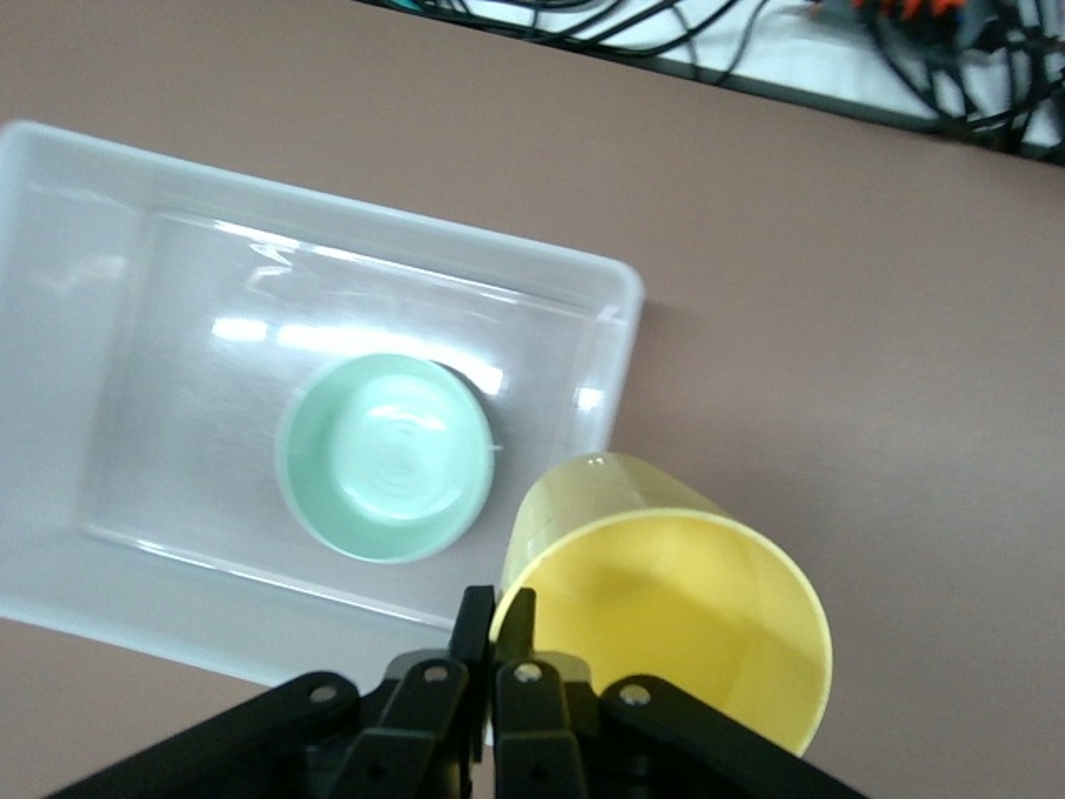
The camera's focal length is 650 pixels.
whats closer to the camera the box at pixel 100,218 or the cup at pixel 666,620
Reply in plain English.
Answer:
Pretty sure it's the cup.
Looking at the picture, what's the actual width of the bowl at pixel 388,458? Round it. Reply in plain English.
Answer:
Approximately 14 centimeters.
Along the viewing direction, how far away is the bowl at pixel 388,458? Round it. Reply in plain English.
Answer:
About 41 centimeters from the camera.
